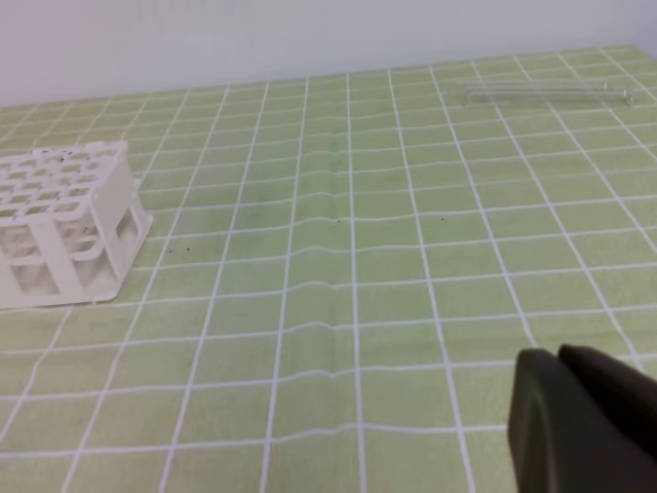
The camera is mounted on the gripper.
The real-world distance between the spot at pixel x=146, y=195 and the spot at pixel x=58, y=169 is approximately 0.101 meters.
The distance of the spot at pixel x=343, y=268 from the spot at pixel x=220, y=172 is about 0.194 meters.
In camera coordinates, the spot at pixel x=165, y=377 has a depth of 0.347 meters.
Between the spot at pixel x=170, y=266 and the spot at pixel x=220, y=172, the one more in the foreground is the spot at pixel x=170, y=266.
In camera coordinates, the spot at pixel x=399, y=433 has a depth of 0.296 meters.
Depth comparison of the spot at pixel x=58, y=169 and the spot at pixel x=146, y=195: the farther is the spot at pixel x=146, y=195.
